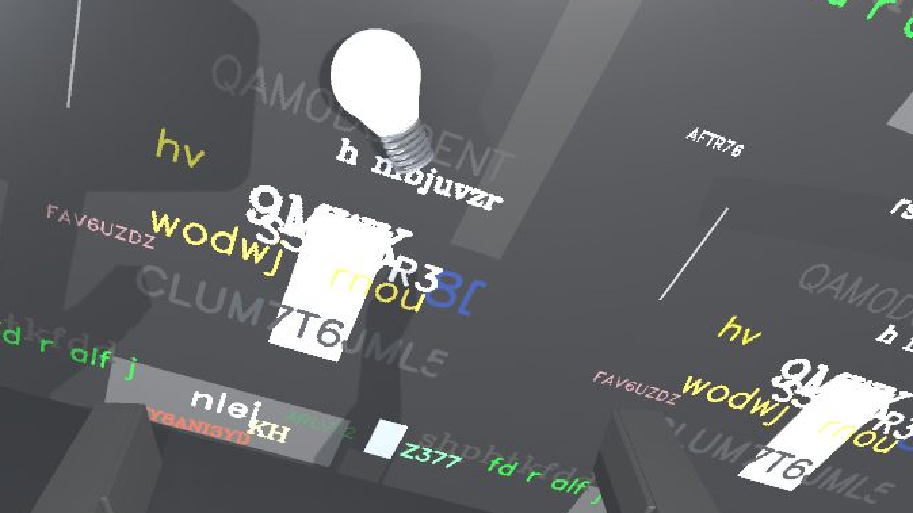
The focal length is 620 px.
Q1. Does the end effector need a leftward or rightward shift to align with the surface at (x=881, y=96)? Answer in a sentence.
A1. To bring the tool in line with the surface at (x=881, y=96), nudge it right.

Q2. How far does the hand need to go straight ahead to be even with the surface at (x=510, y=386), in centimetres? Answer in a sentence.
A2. Only counting the approach direction, the surface at (x=510, y=386) is forward of the fingertip plane by 9.6 centimetres.

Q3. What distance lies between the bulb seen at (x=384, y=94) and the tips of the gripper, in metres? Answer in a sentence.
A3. The Euclidean distance from the gripper fingertips to the bulb seen at (x=384, y=94) is 0.084 metres.

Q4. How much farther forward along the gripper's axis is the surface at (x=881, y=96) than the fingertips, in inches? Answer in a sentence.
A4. In the gripper's forward direction, the gap from the tips to the surface at (x=881, y=96) measures 4.0 inches.

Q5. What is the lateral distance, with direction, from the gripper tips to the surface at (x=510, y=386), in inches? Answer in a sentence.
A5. Laterally, the surface at (x=510, y=386) lies away from the gripper tips by 1.9 inches to the right.

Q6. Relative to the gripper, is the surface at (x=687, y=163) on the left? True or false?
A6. false

